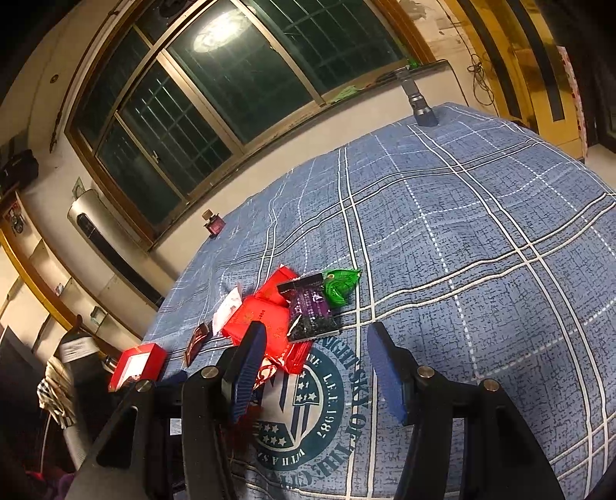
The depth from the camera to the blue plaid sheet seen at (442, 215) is 20 cm.
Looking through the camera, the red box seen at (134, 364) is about 40 cm away.
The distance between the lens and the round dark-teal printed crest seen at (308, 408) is 16 cm.
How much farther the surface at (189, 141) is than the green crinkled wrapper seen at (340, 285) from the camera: 123 cm.
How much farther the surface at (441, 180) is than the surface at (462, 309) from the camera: 9 cm.
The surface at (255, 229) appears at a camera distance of 46 cm.
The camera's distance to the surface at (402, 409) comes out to 6 cm.
